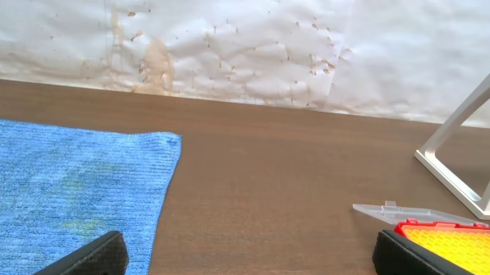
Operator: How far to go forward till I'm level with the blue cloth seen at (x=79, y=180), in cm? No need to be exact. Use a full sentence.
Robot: In the gripper's forward direction, the gap from the tips to the blue cloth seen at (x=79, y=180) measures 20 cm.
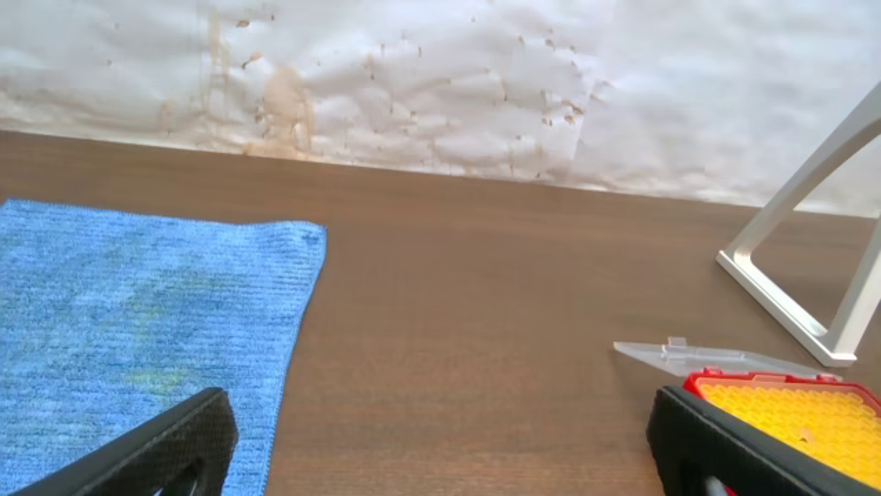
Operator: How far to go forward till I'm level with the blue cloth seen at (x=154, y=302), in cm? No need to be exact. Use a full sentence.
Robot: In the gripper's forward direction, the gap from the tips to the blue cloth seen at (x=154, y=302) measures 20 cm.
